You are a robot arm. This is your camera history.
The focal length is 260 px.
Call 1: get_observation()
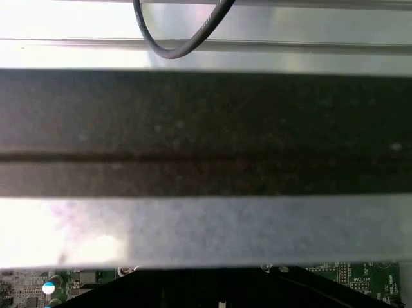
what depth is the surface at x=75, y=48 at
It's roughly 8.1 inches from the lens.
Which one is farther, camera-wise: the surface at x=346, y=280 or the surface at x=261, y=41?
The surface at x=261, y=41 lies farther out.
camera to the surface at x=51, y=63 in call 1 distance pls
Maybe 8.1 inches.
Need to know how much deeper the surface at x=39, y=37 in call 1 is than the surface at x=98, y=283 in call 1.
That's about 1.3 inches.
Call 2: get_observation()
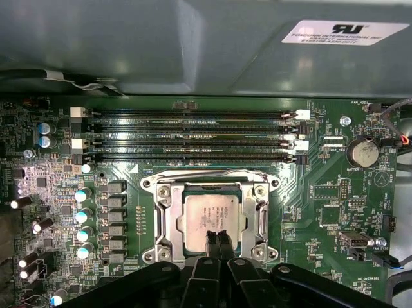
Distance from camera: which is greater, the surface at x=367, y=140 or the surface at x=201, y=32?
Farther: the surface at x=367, y=140
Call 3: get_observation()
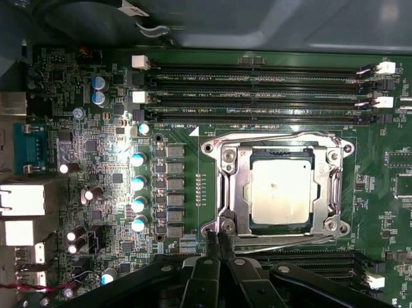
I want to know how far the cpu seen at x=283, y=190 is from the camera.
Maybe 6.5 inches.
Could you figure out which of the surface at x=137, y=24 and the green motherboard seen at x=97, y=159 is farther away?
The green motherboard seen at x=97, y=159 is further.
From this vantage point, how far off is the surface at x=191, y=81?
6.4 inches.
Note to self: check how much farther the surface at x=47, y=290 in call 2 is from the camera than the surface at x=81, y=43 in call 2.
3.7 inches farther.
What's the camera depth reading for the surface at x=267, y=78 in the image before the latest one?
About 5.4 inches from the camera.
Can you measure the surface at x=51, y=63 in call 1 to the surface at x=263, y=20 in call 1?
roughly 7.0 inches
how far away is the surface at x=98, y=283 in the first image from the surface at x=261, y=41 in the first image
Roughly 8.8 inches.
